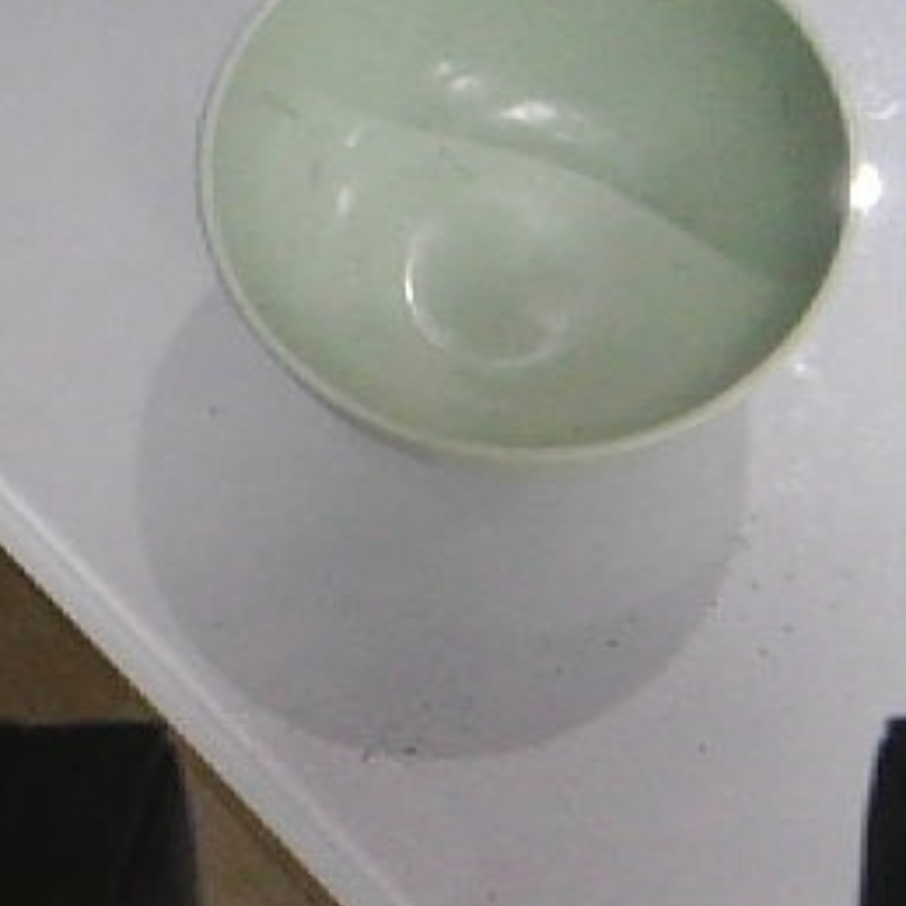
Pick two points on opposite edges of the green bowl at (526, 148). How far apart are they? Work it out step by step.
Real span ≈ 12.7 cm
Edge pixels: (204, 176), (848, 176)
Span in pixels = 848 − 204 = 644 px
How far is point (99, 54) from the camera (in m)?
0.430
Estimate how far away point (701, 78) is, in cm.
37.9
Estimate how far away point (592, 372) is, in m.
0.378
